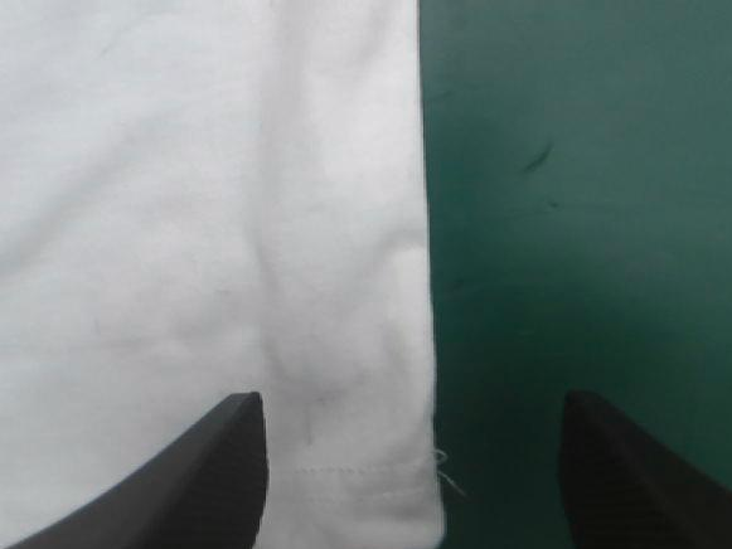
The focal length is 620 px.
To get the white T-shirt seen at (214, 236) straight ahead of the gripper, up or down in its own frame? Up.
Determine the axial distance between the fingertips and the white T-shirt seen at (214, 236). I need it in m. Roughly 0.024 metres.
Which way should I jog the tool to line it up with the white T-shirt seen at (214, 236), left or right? Left.
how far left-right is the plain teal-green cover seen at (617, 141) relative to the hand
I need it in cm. Right by 4.4 centimetres.
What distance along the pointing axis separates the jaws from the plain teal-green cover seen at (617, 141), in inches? Roughly 1.1 inches.
